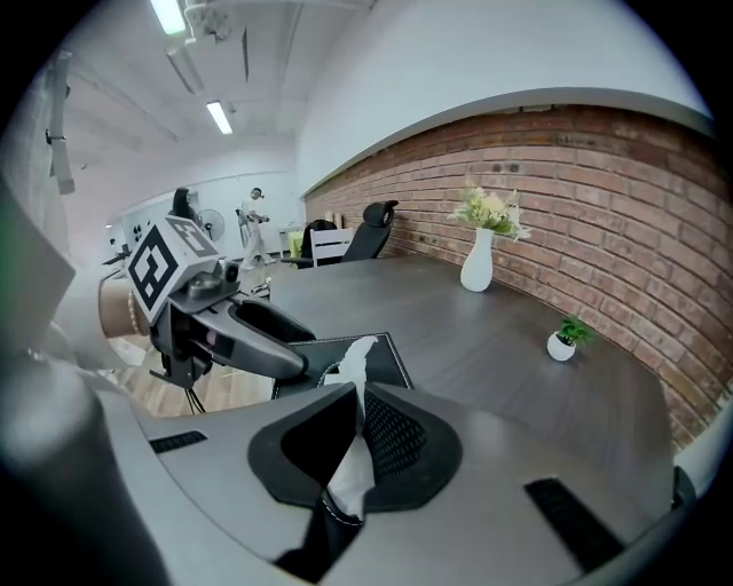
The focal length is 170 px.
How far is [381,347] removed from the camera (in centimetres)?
18.6

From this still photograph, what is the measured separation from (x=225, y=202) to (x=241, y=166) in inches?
34.86

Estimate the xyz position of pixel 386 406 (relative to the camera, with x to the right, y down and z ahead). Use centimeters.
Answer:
(1.2, 5.9, 8.4)

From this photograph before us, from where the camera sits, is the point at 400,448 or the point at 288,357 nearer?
the point at 400,448

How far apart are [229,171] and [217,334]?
4883mm

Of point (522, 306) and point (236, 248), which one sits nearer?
point (522, 306)

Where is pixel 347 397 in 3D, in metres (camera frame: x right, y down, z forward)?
(-0.010, 0.061, 0.098)

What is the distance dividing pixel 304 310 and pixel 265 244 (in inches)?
147.28

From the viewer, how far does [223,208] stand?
10.074 feet

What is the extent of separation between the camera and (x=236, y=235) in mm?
3414

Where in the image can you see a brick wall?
(597,195)

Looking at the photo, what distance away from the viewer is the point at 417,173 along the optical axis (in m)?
0.838

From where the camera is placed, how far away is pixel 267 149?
2.921 m

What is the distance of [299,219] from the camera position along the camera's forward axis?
3918 mm

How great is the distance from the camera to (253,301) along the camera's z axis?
0.174 metres

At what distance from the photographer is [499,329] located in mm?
351

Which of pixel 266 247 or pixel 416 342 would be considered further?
pixel 266 247

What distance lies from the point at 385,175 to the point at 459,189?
64.0cm
